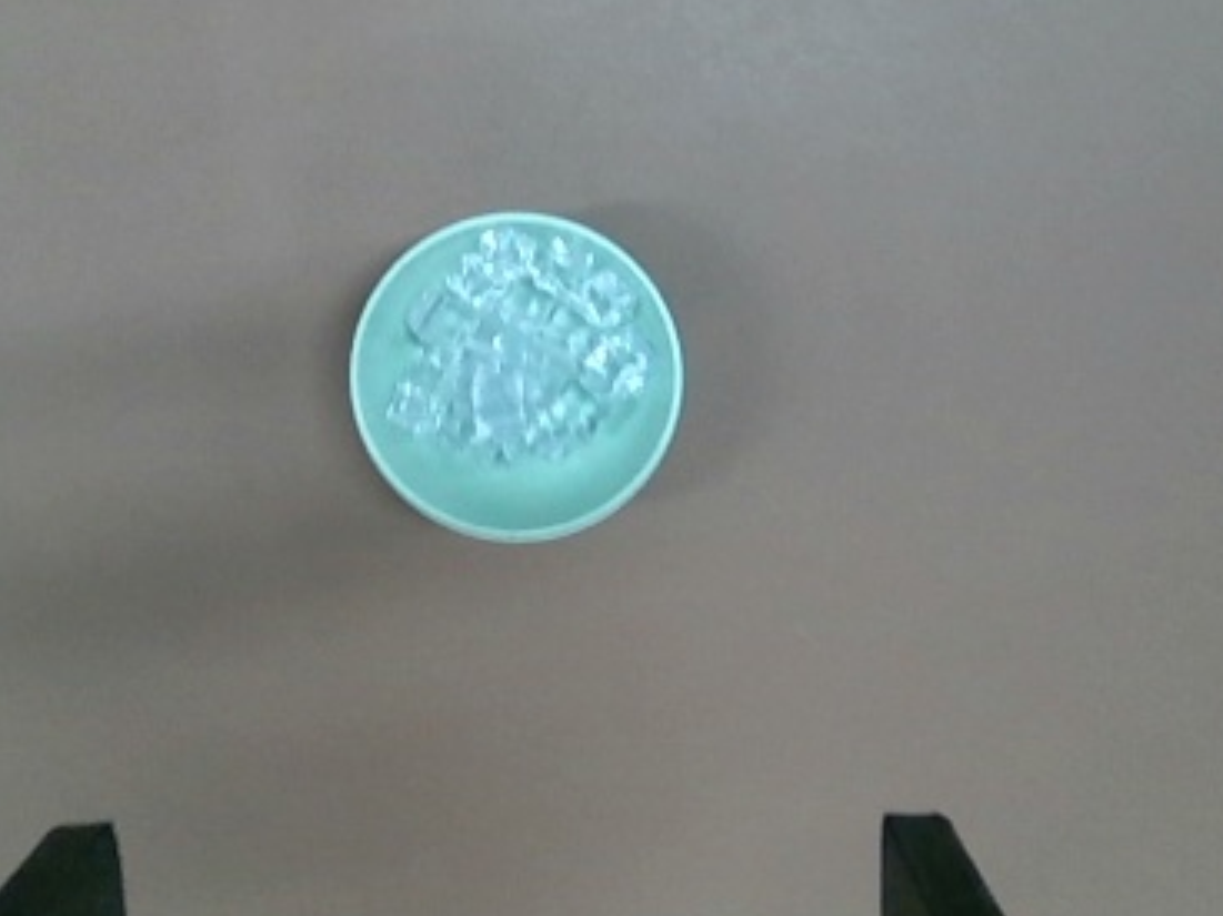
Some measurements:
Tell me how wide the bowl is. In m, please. About 0.135 m
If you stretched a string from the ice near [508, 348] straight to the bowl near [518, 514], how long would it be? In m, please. About 0.070 m
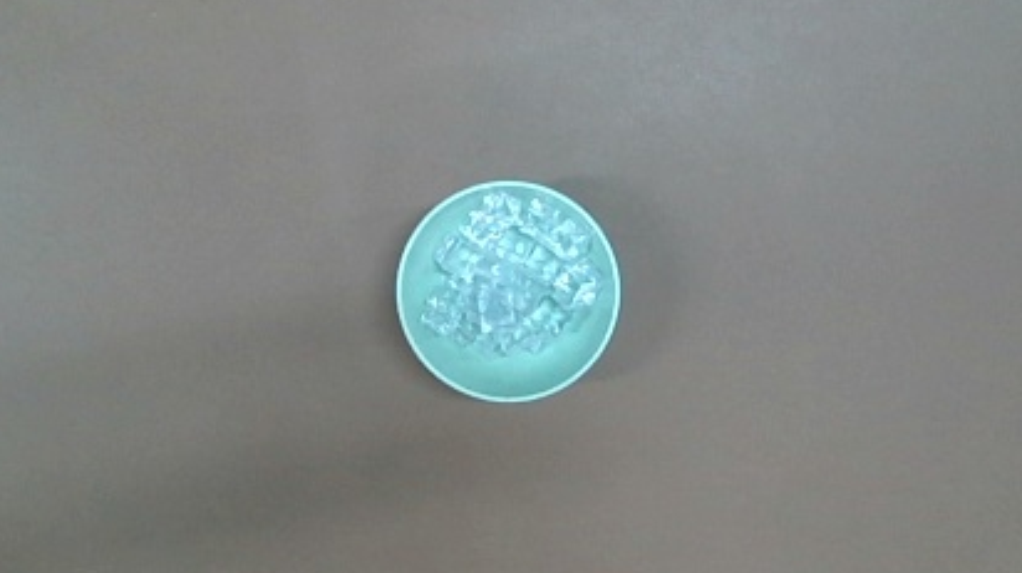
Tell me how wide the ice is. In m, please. About 0.100 m
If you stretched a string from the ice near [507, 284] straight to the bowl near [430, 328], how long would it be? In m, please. About 0.055 m
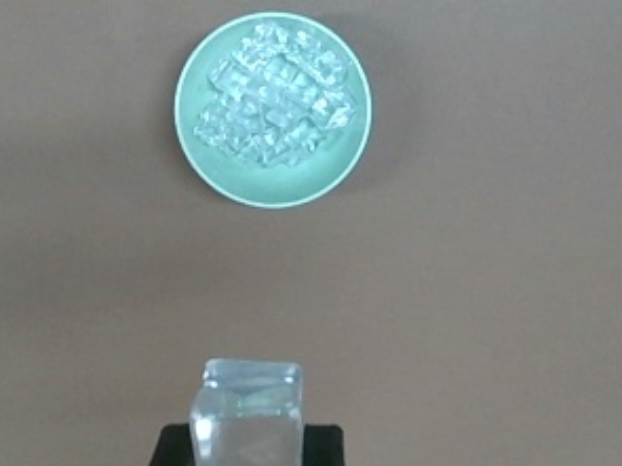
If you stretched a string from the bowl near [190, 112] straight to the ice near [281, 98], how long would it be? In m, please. About 0.064 m
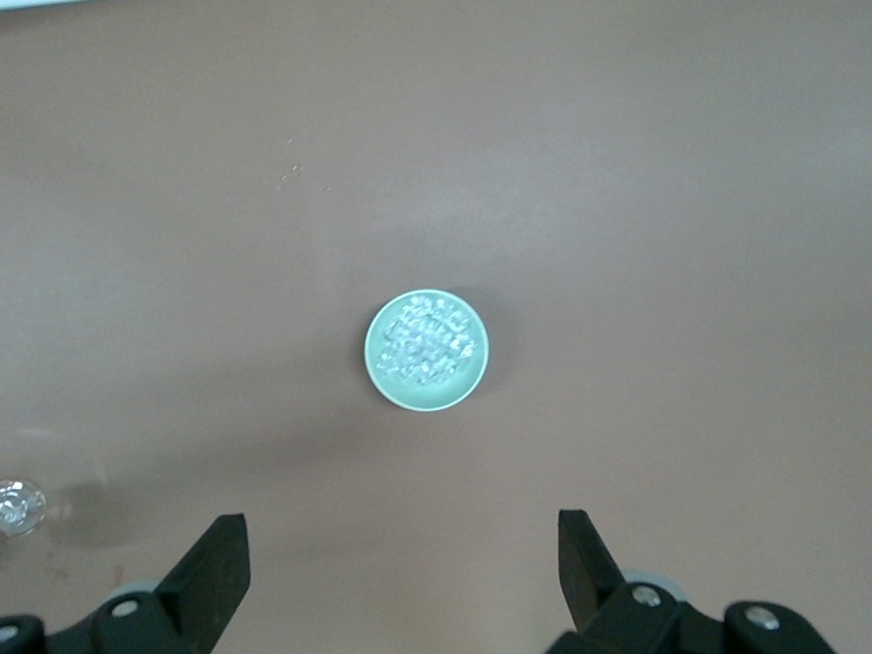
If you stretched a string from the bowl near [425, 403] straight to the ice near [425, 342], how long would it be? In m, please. About 0.069 m
